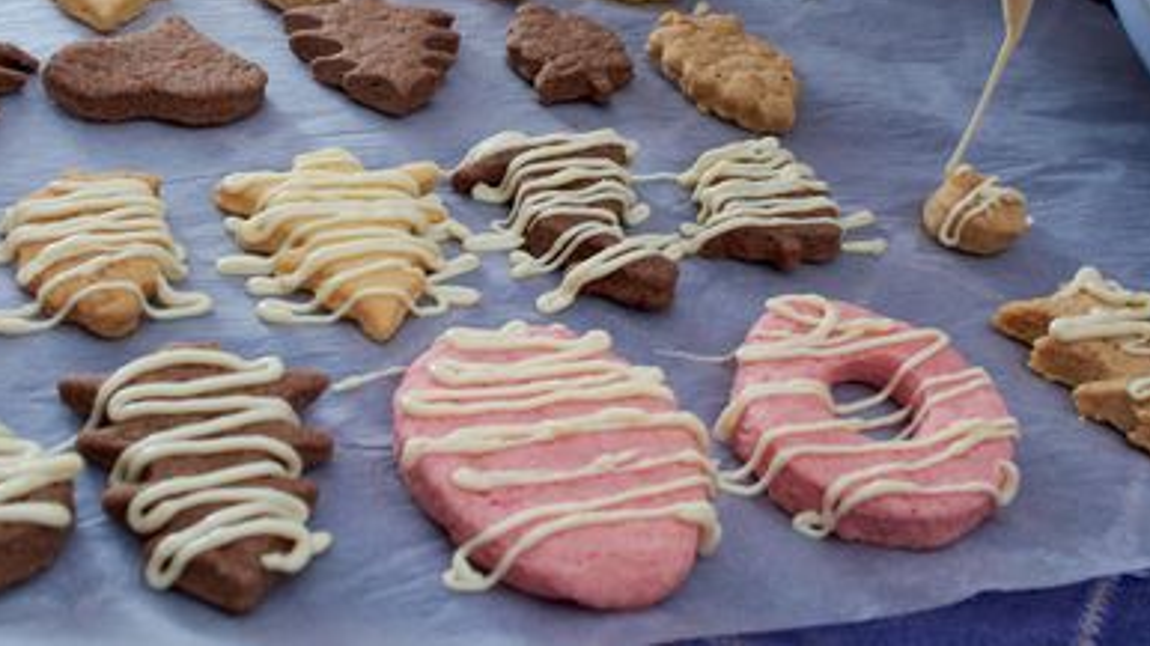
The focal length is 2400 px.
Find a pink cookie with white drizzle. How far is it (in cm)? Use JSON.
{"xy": [555, 465], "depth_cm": 51.8}
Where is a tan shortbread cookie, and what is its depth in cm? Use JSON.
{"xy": [1130, 367], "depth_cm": 56.8}
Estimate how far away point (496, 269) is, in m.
0.59
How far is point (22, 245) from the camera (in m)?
0.56
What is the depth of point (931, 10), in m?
0.74
